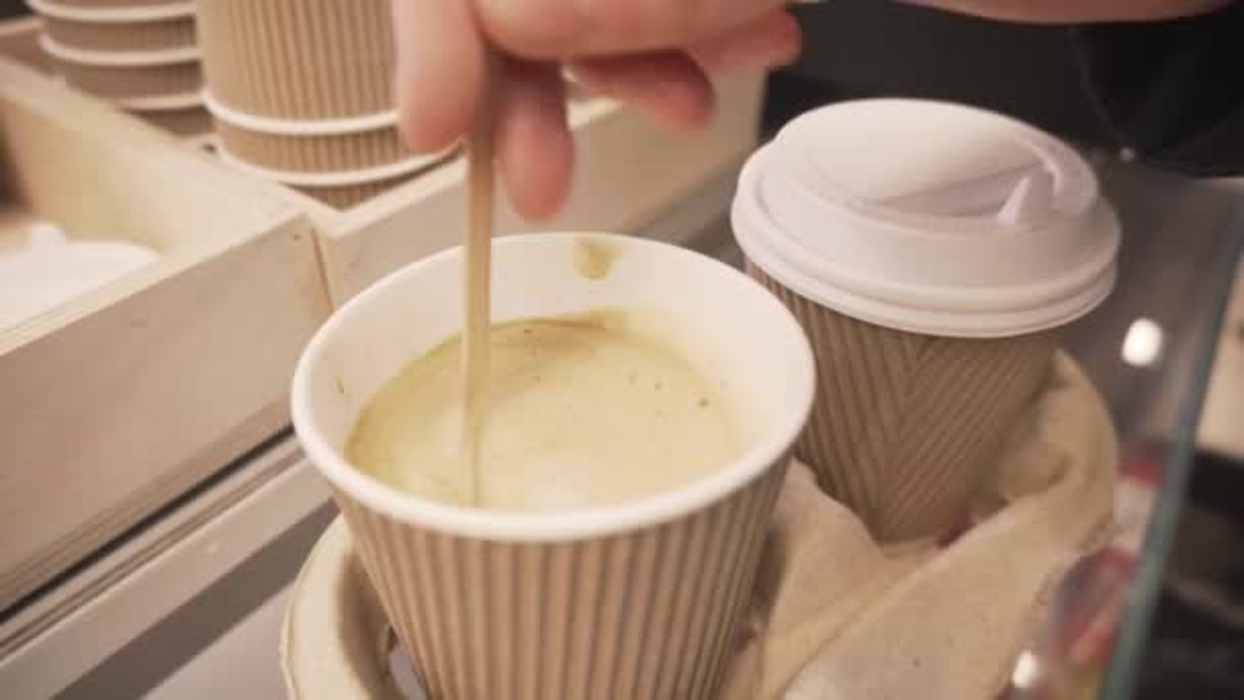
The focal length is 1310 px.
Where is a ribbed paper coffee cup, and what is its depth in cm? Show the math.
Position in the image: (921, 289)
Edges: (913, 539), (929, 105)
Size in pixels = √((929 − 913)² + (539 − 105)²) = 434 px
Actual size ≈ 10.2 cm
Distance = focal length × actual size / size in pixels = 1310 × 10.2 / 434 = 30.8 cm
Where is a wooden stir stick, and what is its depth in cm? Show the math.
Position in the image: (479, 281)
Edges: (471, 502), (492, 60)
Size in pixels = √((492 − 471)² + (502 − 60)²) = 442 px
Actual size ≈ 8.2 cm
Distance = focal length × actual size / size in pixels = 1310 × 8.2 / 442 = 24.3 cm
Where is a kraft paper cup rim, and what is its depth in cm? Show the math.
Position in the image: (573, 518)
Edges: (303, 441), (811, 408)
Size in pixels = √((811 − 303)² + (441 − 408)²) = 509 px
Actual size ≈ 8.6 cm
Distance = focal length × actual size / size in pixels = 1310 × 8.6 / 509 = 22.1 cm
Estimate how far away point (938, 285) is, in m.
0.289
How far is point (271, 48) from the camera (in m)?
0.384
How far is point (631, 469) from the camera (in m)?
0.260
